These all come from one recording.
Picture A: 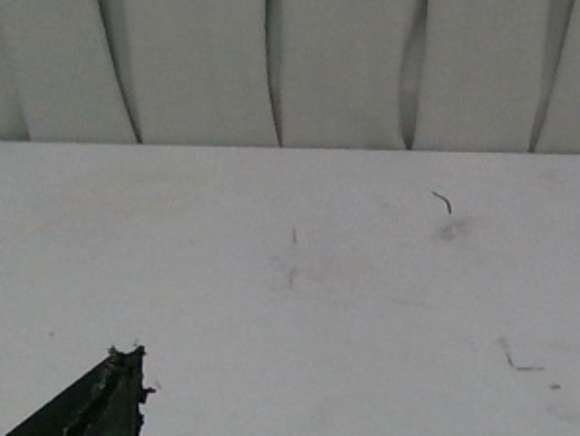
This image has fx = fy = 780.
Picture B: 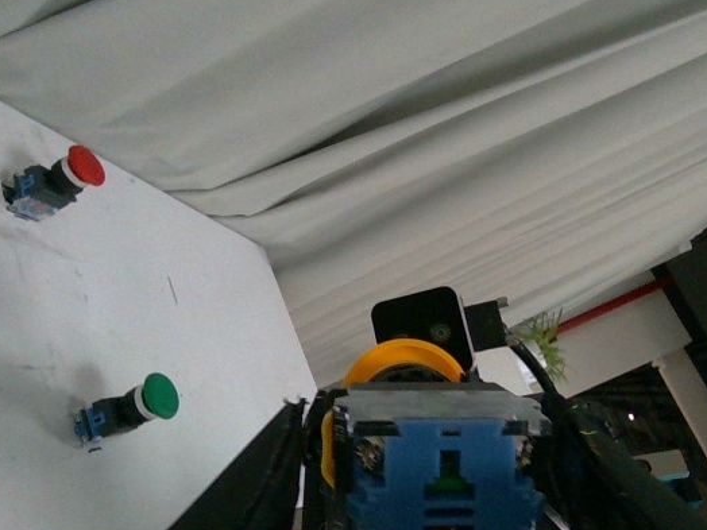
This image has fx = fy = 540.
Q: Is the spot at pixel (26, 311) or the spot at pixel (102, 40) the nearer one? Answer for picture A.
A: The spot at pixel (26, 311)
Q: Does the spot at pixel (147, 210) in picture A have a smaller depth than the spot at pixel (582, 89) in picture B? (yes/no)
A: Yes
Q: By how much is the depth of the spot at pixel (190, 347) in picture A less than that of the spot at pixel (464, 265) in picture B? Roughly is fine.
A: 84cm
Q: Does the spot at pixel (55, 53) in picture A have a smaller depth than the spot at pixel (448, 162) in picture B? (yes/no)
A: Yes
